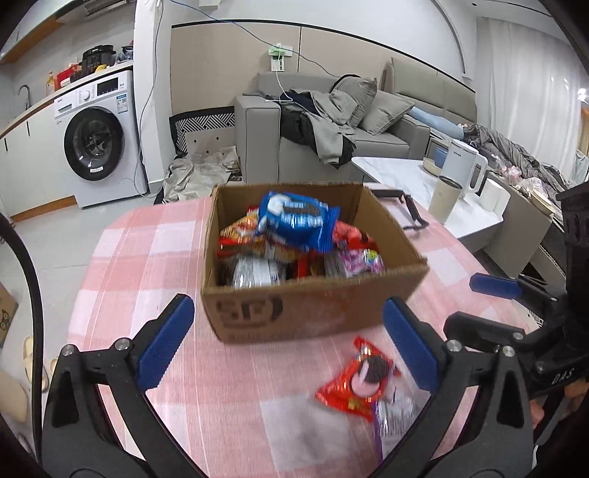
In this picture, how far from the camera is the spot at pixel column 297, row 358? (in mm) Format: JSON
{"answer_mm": 262}
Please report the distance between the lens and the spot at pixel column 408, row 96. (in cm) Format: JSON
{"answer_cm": 206.3}
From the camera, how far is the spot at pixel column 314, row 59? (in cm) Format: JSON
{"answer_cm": 173.8}
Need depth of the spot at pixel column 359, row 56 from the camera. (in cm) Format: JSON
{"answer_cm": 178.6}
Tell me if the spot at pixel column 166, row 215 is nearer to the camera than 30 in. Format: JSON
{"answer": true}
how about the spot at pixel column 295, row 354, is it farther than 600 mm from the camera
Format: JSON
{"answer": false}
